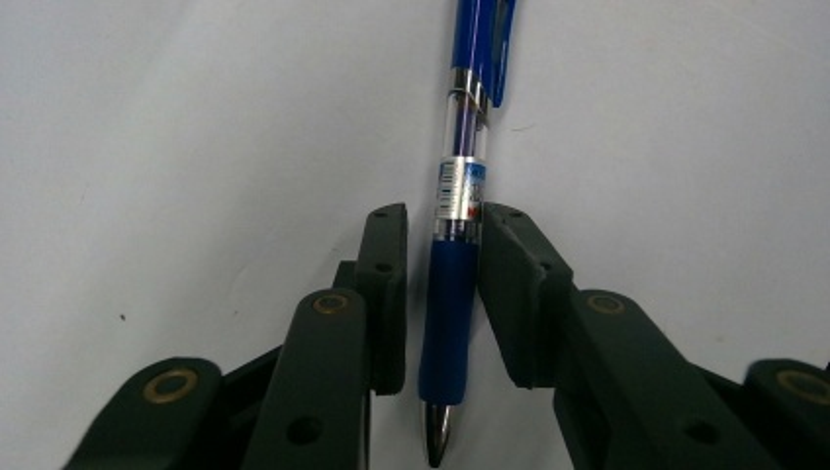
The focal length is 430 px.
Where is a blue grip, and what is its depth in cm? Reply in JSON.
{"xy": [453, 259], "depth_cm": 9.6}
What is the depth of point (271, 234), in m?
0.115
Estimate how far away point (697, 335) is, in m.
0.112
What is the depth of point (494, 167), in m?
0.116
